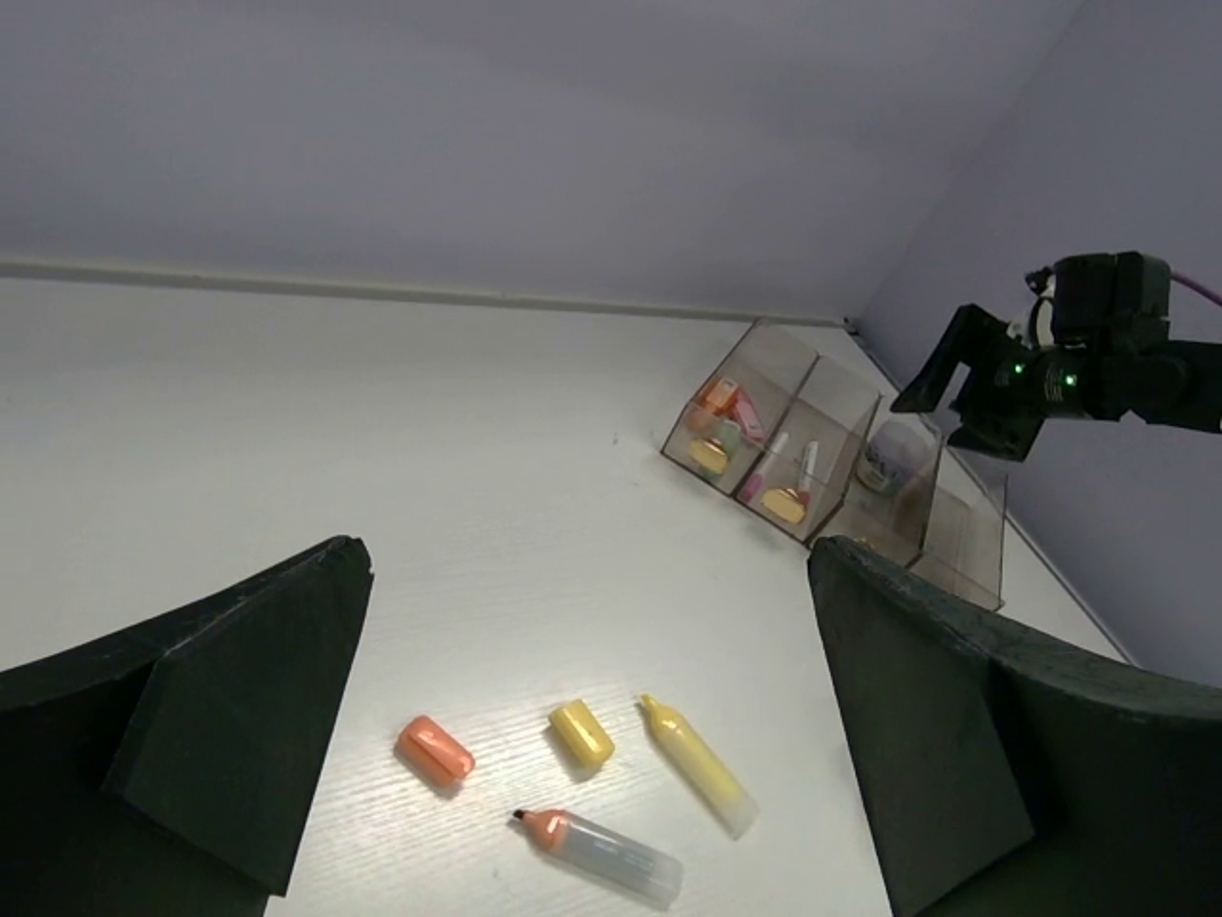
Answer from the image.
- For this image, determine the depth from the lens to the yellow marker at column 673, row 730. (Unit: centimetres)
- 48 cm.
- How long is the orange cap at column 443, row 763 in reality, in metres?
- 0.04 m.
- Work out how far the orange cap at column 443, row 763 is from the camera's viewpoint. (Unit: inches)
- 16 in.
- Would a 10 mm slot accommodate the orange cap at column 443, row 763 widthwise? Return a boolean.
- False
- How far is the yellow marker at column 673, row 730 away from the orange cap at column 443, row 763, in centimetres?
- 15 cm.
